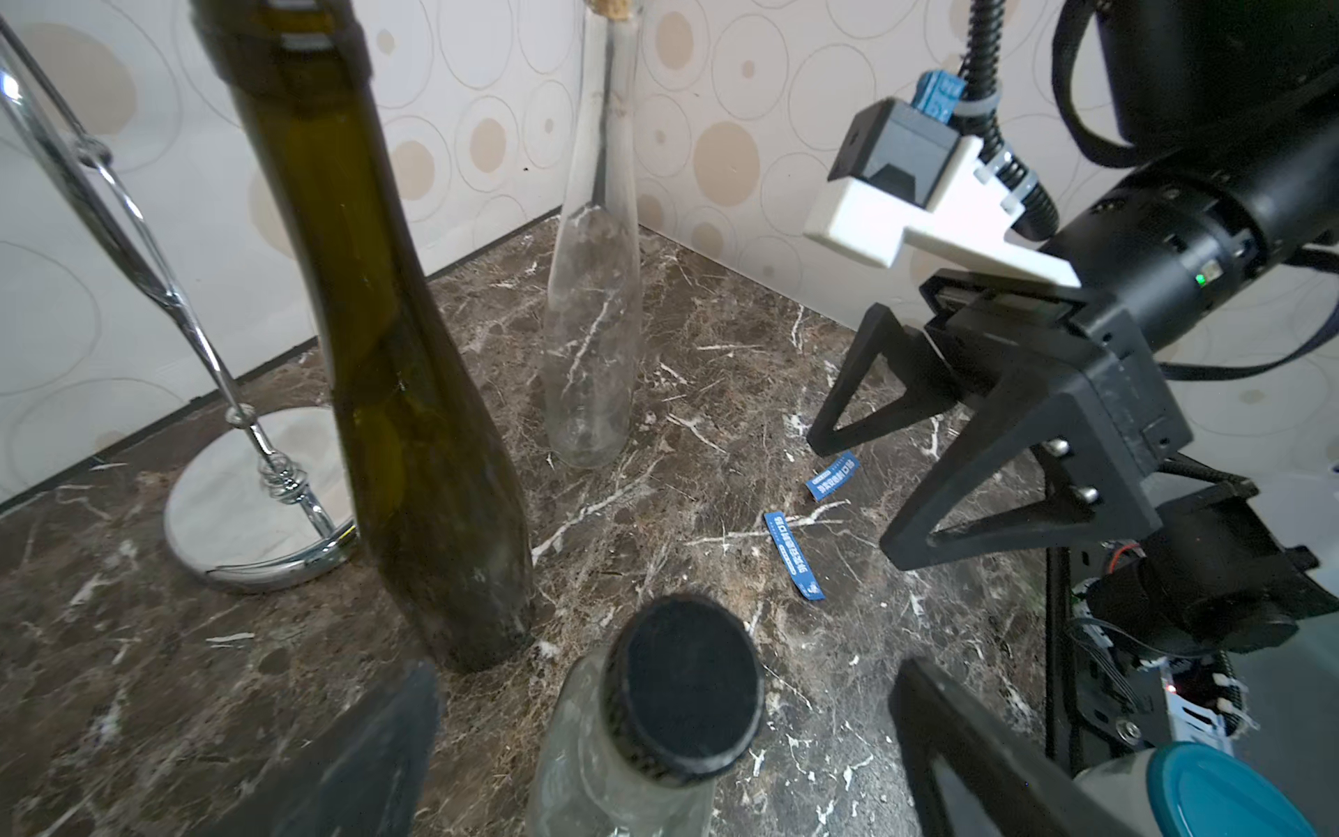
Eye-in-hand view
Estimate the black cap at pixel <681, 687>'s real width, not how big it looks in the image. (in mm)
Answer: 28 millimeters
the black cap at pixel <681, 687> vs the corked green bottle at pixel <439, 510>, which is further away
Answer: the corked green bottle
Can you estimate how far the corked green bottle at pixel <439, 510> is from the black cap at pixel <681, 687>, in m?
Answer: 0.141 meters
